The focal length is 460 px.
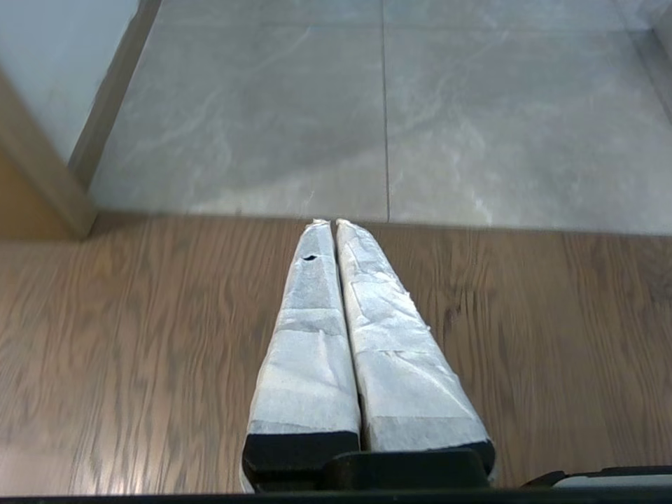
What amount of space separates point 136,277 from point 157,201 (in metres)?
0.165

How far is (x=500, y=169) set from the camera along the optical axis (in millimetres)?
943

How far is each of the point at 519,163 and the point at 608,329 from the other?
1.174 ft

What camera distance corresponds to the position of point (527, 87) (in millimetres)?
1078

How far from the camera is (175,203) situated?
860 millimetres

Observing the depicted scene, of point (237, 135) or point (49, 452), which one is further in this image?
point (237, 135)

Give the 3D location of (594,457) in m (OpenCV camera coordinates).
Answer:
(0.363, 0.291, 0.675)

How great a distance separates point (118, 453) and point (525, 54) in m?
1.196

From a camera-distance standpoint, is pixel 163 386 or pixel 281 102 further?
pixel 281 102

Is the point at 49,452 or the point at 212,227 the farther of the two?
the point at 212,227

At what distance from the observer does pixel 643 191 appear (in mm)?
932

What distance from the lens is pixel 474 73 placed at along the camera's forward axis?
43.23 inches

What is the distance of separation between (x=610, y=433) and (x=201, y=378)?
1.995 ft

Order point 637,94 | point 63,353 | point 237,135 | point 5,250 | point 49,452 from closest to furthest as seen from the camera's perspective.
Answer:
point 49,452, point 63,353, point 5,250, point 237,135, point 637,94

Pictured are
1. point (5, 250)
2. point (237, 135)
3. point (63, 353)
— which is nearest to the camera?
point (63, 353)

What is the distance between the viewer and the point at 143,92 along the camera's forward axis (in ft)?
3.333

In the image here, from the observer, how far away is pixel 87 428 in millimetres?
643

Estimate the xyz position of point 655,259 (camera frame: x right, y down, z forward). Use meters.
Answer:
(0.555, 0.013, 0.852)

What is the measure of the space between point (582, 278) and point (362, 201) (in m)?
0.402

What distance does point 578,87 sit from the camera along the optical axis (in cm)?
108.8

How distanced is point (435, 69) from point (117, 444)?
1.006 m

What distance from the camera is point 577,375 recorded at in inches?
28.94

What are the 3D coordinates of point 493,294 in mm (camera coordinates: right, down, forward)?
(263, 72, 798)
